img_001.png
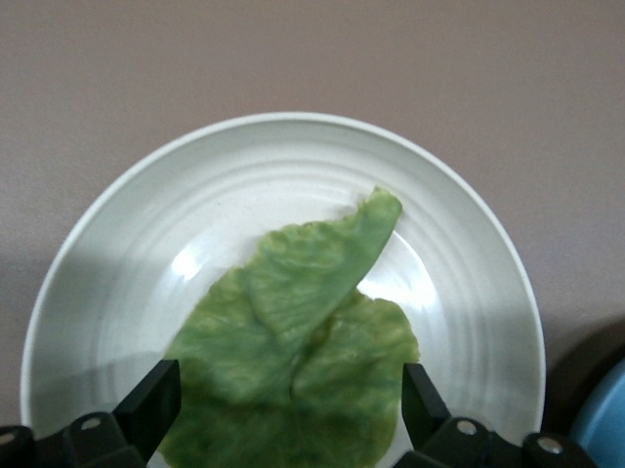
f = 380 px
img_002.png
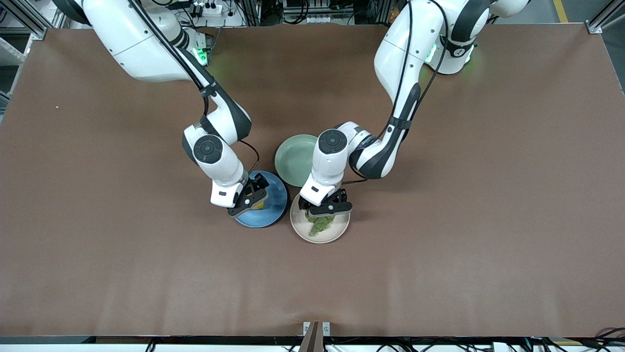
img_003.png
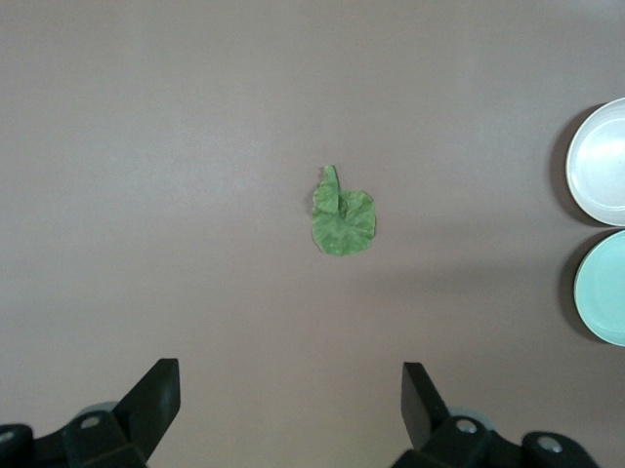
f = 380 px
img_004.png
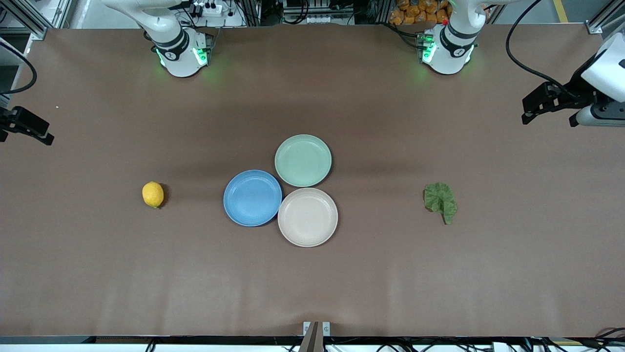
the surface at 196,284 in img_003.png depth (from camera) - 64.3 centimeters
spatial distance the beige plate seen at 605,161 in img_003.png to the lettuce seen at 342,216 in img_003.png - 42.3 centimeters
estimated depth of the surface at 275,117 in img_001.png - 15.1 centimeters
